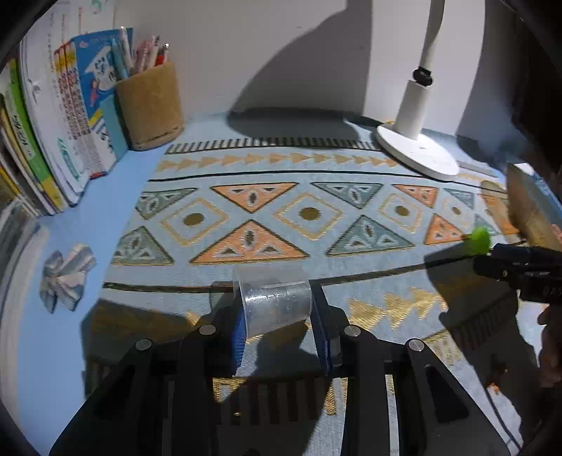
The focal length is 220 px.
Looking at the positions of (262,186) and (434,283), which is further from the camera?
(262,186)

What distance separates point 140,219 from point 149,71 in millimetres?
202

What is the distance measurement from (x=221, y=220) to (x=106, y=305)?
118 mm

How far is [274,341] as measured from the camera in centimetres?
11.4

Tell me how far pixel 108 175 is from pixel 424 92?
47.9cm

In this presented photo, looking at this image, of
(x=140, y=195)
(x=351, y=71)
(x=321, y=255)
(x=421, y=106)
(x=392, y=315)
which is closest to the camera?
(x=392, y=315)

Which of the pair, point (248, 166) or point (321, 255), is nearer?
point (321, 255)

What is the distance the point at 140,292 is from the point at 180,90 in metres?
0.319

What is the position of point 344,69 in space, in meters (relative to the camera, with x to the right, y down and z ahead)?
(0.109, -0.273, 0.268)

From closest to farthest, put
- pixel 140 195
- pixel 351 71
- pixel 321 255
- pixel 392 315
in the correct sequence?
pixel 392 315, pixel 321 255, pixel 140 195, pixel 351 71

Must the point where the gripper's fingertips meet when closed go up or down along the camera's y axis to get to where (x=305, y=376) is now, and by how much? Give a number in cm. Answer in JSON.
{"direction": "down", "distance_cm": 4.5}

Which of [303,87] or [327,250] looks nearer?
[327,250]

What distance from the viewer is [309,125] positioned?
0.310 metres

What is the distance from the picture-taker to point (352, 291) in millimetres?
137

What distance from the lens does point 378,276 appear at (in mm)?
145

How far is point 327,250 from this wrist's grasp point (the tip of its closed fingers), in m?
0.052

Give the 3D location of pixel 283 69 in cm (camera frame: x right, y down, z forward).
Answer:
(0.9, -26.2, 26.9)

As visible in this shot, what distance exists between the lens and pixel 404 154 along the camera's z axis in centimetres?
24.5

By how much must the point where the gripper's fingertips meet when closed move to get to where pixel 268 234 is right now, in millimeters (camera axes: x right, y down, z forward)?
(-7, -34, 36)

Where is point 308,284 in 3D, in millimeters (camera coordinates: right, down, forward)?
(16, 27, 115)

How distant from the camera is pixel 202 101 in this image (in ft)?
0.970

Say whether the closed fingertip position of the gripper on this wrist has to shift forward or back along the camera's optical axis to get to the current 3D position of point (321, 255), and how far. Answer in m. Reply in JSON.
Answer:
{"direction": "forward", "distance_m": 0.025}

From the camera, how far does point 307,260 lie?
0.153m

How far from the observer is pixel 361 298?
0.134 metres

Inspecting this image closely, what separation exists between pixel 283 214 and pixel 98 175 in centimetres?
26.9

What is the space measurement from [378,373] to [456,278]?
0.157 meters

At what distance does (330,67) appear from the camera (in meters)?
0.266
